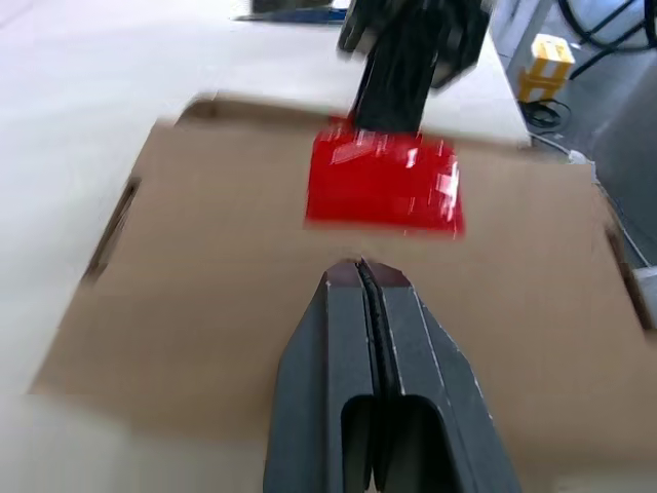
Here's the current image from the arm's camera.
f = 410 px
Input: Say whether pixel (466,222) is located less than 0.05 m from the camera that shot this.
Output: No
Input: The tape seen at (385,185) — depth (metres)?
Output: Around 0.121 m
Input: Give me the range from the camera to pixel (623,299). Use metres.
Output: Around 0.108 m
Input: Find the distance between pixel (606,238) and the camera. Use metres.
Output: Around 0.119 m
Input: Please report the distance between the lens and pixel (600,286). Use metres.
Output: Around 0.110 m
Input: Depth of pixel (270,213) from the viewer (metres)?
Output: Around 0.115 m
